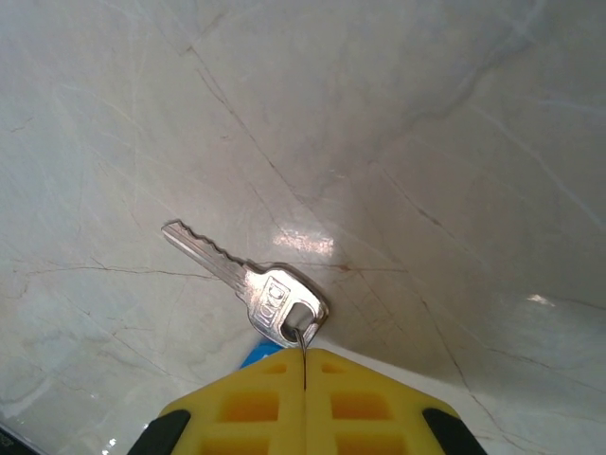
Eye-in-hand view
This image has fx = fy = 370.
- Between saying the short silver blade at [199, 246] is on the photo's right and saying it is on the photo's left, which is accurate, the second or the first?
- the second
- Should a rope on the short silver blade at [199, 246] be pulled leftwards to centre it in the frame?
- no
